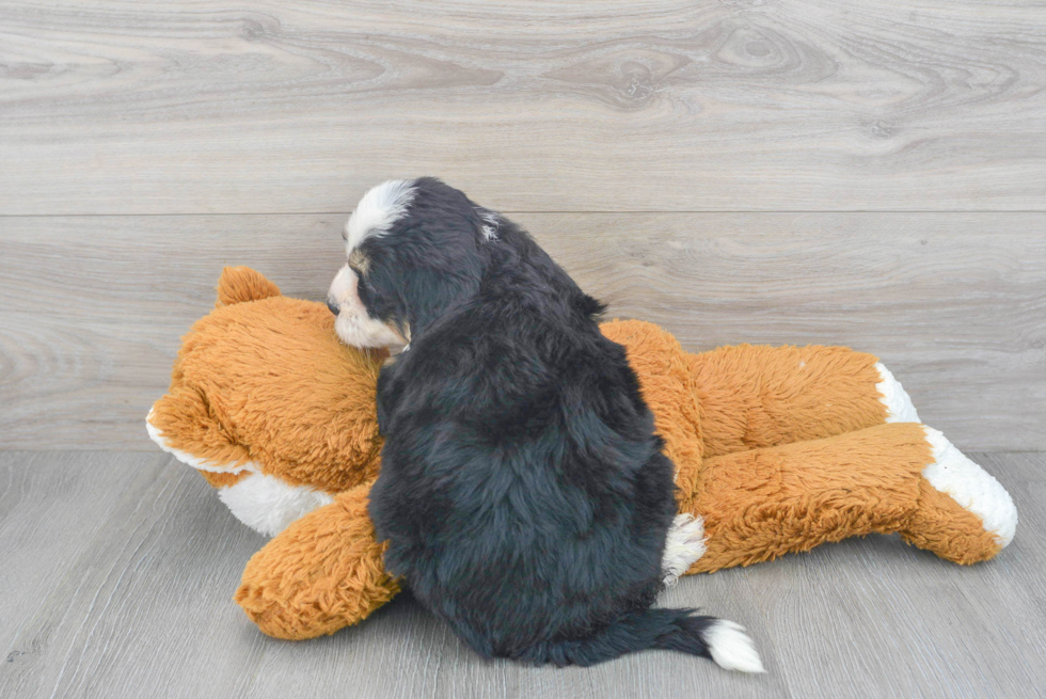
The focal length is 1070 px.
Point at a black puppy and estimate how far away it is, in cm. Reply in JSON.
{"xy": [512, 442], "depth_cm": 78.7}
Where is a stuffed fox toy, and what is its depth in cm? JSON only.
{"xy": [704, 408], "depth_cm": 97.0}
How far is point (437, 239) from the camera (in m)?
0.82
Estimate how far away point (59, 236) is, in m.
1.07
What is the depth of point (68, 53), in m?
1.00
